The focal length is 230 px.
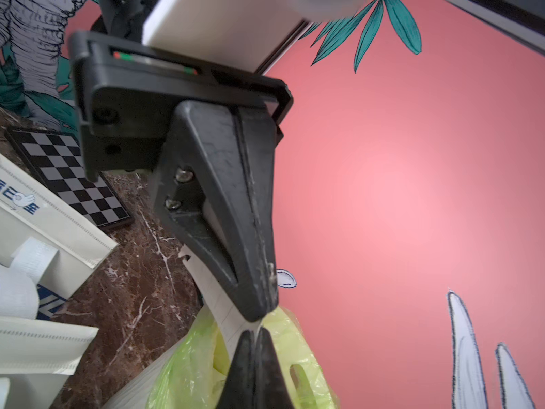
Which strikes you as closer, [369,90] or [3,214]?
[3,214]

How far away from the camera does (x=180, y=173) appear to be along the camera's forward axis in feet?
0.311

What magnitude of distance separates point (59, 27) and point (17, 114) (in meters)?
0.254

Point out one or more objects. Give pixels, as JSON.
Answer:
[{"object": "takeout receipt strip", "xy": [227, 308]}]

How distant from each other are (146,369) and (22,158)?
496 mm

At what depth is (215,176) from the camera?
8.4cm

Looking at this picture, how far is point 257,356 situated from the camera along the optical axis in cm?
7.6

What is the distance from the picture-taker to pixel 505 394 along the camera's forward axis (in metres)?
0.414

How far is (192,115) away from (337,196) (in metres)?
0.559

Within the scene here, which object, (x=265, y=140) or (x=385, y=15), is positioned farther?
(x=385, y=15)

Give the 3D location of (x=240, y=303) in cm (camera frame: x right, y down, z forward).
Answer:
(-1.4, 3.9, 9.4)

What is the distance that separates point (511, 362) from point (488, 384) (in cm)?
5.0

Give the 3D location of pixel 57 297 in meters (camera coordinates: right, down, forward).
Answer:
(-0.241, 0.097, 0.232)

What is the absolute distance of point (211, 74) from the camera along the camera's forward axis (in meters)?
0.098

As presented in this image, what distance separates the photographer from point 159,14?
0.078 meters

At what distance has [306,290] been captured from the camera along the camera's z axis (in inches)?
23.02

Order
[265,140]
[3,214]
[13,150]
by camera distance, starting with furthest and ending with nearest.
[13,150] → [3,214] → [265,140]

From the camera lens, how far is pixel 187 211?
0.117 metres
